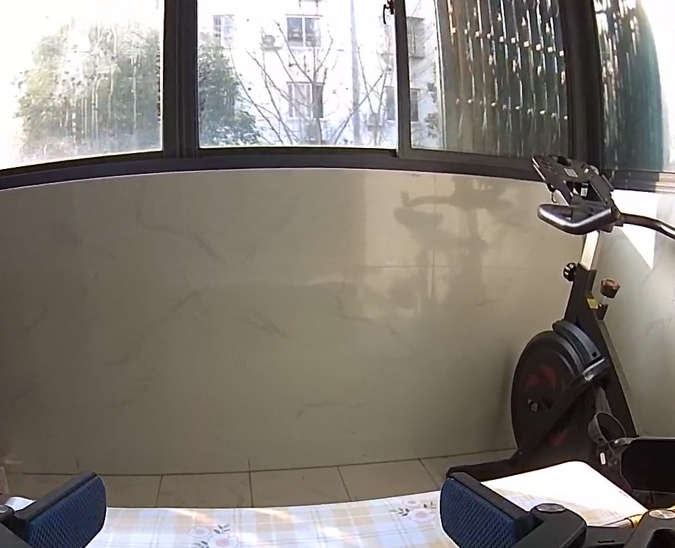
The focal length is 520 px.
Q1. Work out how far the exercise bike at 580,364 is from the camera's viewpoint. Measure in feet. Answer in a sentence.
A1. Along the camera's viewing axis, the exercise bike at 580,364 is 4.4 ft out.

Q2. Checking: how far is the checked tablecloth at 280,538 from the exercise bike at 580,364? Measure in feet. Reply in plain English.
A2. Straight-line distance, the checked tablecloth at 280,538 to the exercise bike at 580,364: 3.5 ft.

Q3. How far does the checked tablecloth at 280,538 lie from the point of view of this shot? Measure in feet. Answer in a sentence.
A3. The distance from the camera to the checked tablecloth at 280,538 comes out to 1.9 ft.

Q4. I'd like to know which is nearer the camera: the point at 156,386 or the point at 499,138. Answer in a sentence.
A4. Between the point at 156,386 and the point at 499,138, the one more in the foreground is the point at 156,386.

